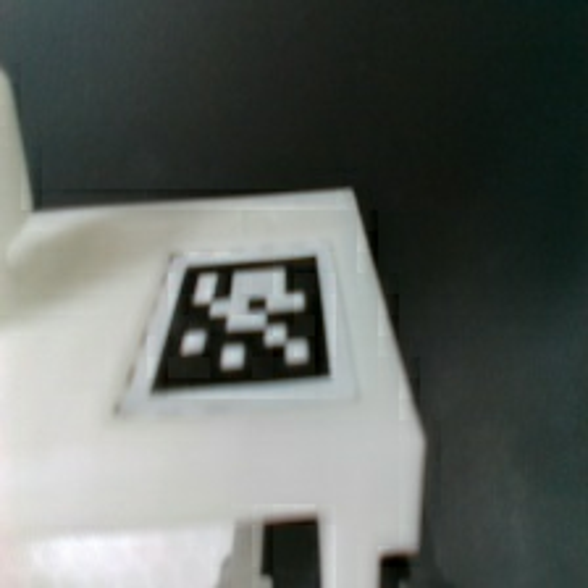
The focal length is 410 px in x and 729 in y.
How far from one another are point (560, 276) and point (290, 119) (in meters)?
0.069

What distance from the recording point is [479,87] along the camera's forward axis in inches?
3.78

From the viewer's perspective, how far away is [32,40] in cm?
10.2

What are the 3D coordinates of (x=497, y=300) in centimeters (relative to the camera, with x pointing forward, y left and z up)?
(10.3, -4.9, -0.2)

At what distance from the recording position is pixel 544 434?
10.8 centimetres

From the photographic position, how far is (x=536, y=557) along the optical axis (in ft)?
0.373

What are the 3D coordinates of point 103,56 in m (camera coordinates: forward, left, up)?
(0.101, 0.047, 0.032)

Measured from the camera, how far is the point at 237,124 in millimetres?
101

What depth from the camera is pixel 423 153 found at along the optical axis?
0.325 ft

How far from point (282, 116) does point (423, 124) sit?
3.4cm

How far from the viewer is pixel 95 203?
0.352 feet

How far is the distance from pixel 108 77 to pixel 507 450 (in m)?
0.115

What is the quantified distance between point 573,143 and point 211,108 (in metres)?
0.085

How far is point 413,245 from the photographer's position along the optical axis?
0.103 m

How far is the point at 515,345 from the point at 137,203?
9.8cm

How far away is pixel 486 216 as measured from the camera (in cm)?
10.0

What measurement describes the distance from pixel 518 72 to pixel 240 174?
0.217 feet

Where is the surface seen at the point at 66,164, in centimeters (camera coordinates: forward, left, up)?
(10.6, 5.9, 1.8)
